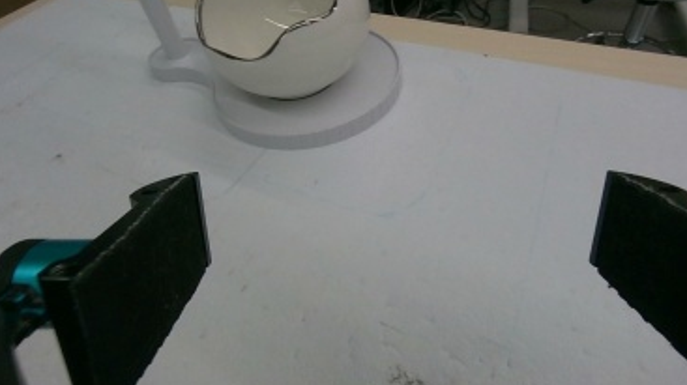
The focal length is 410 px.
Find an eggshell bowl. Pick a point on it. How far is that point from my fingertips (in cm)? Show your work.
Where the fingertips would meet: at (387, 195), depth: about 11.2 cm
Eggshell bowl: at (281, 10), depth: about 36.0 cm
Ahead = object depth - fingertip depth = 36.0 - 11.2 = 24.8 cm
Right of the fingertips: about -7.4 cm
Down from the fingertips: about -15.0 cm
Distance = sqrt(ahead^2 + right^2 + down^2) = sqrt(24.8^2 + (-7.4)^2 + (-15.0)^2) = 29.9 cm
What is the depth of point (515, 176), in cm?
27.7
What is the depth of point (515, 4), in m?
1.578
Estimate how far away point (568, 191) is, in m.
0.265
